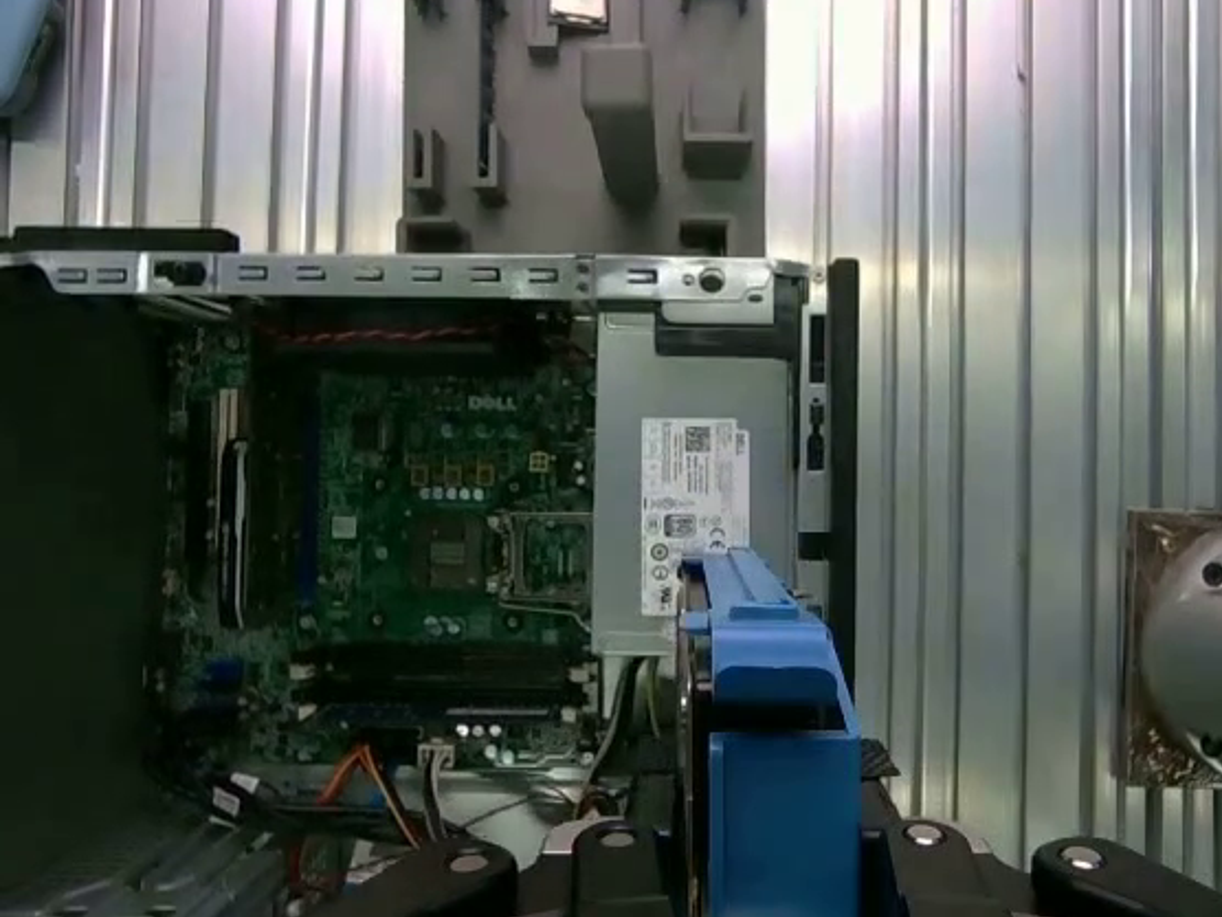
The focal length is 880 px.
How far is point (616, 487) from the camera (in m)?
0.345
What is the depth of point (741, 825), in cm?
11.8
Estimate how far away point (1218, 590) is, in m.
0.463
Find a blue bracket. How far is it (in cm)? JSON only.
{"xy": [783, 742], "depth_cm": 11.9}
